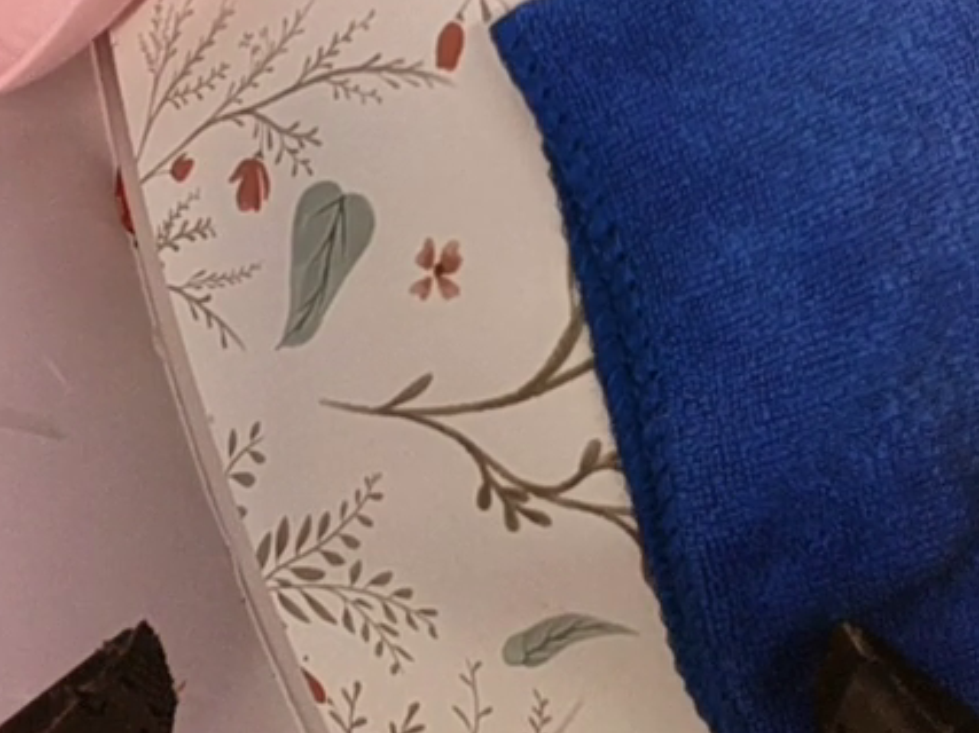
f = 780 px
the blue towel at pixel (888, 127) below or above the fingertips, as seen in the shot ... above
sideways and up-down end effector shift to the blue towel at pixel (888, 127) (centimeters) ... 5.0 right, 6.7 up
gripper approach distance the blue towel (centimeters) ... 2.7
